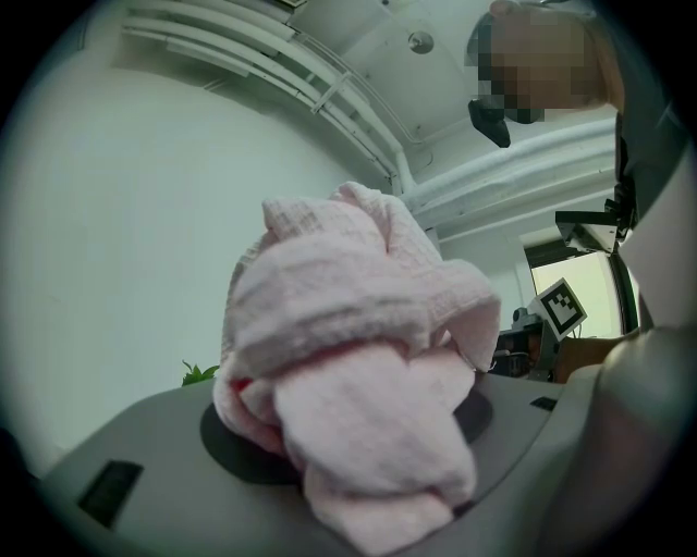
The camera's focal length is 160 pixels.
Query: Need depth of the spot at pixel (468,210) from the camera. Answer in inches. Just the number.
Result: 36.6
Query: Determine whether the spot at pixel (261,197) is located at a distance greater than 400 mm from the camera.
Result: Yes.
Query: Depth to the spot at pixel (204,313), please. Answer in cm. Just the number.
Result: 52.5
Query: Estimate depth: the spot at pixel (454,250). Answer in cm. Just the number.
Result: 120.3
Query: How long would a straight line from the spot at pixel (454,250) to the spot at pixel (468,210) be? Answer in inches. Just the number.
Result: 14.4
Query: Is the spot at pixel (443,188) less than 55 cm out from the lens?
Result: No.
